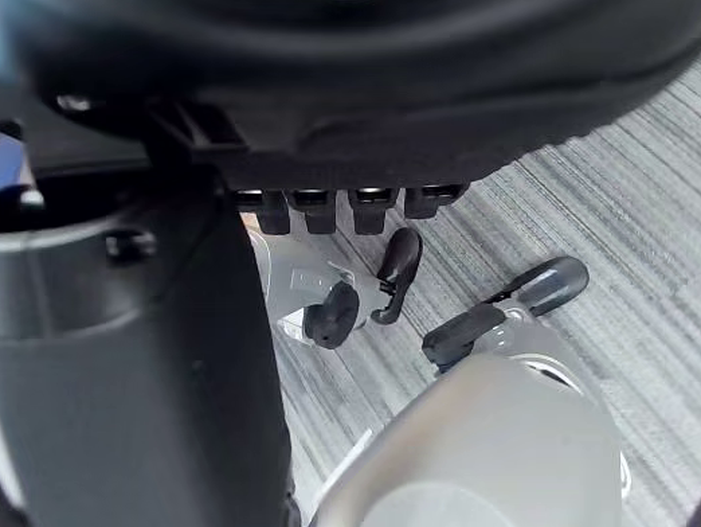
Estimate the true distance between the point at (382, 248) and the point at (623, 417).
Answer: Close to 46.9 cm.
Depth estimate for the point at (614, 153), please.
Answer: 60.0 cm.
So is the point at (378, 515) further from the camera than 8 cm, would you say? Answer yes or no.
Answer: Yes.
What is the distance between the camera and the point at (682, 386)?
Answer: Depth: 55.3 cm.
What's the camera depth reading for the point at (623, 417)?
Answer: The depth is 58.9 cm.
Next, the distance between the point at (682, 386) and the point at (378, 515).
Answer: Around 60.3 cm.
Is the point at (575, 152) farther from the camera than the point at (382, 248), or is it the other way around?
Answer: The point at (382, 248) sits farther back.
